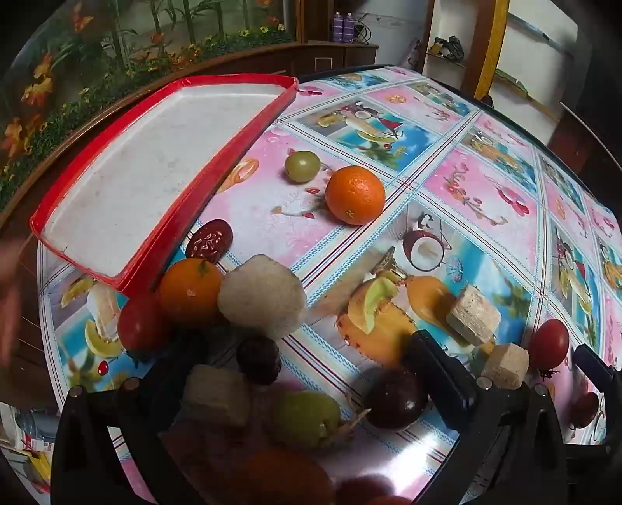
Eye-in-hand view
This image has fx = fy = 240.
1. distance from camera to the dark plum-like fruit near (395, 400)? In inches, please. Digits only.
3.0
2. distance from camera to the spot at pixel (470, 242)? In inches, please. Digits only.
5.6
3. Tell me the distance from the camera to the green fruit near (306, 418). In inches, please. Digits only.
2.9
4. From this vantage point, how far off is the smaller dark fruit near (258, 359)? In inches, please. Digits only.
3.3
